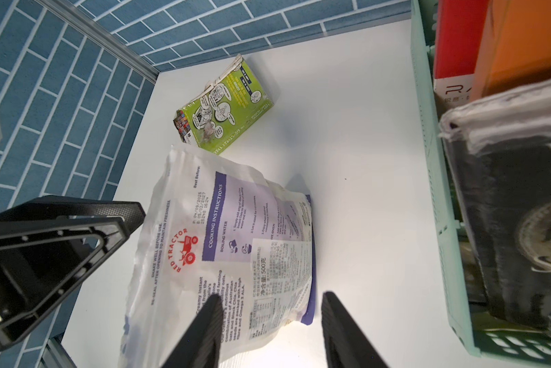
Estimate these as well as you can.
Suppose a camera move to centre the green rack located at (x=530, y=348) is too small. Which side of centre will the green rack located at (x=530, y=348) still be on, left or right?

Right

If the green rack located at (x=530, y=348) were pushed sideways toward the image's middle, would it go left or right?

Left

